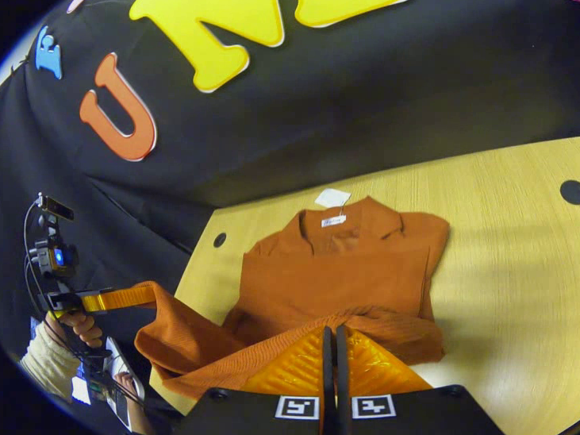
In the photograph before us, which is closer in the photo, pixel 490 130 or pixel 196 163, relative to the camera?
pixel 490 130

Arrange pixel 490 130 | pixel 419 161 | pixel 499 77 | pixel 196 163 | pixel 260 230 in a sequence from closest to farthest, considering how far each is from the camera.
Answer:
pixel 499 77 → pixel 490 130 → pixel 419 161 → pixel 196 163 → pixel 260 230

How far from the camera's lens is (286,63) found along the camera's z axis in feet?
0.994

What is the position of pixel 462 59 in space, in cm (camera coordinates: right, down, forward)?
(21.9, -24.5, 21.9)

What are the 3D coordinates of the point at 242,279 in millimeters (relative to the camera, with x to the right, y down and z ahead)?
(-108, 154, 542)

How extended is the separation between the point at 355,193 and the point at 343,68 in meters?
0.306

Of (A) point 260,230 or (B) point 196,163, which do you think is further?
(A) point 260,230

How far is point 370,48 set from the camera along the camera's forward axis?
25.1 centimetres

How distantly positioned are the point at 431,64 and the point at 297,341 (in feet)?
1.244

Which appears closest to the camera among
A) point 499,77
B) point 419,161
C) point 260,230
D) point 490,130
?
point 499,77

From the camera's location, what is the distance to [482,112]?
290 millimetres

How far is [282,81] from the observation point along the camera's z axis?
333 mm

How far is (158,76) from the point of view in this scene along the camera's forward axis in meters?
0.362

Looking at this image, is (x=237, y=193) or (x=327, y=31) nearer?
(x=327, y=31)

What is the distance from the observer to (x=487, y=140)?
1.139ft

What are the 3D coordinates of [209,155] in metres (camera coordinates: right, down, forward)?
(-0.185, -0.154, 0.534)

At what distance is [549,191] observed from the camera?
9.61 inches

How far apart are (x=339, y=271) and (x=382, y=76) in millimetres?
350

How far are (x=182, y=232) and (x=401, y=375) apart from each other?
96.4 cm

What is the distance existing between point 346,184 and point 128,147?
1.883ft

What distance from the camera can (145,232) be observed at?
860 mm

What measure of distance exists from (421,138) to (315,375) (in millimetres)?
445

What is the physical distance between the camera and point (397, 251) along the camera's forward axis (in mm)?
360
